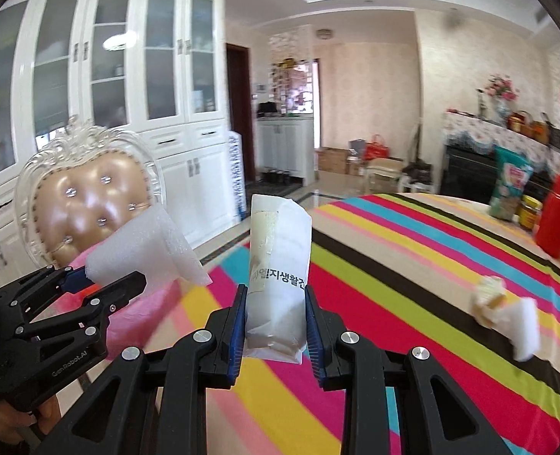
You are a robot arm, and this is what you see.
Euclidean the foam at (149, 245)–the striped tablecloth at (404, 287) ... 34.6 cm.
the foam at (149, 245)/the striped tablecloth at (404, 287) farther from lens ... The striped tablecloth.
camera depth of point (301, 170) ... 324.2 cm.
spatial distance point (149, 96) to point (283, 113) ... 230.8 cm.
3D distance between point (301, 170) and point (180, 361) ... 330.9 cm.
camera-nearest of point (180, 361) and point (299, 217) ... Point (180, 361).
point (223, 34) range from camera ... 145.7 cm.
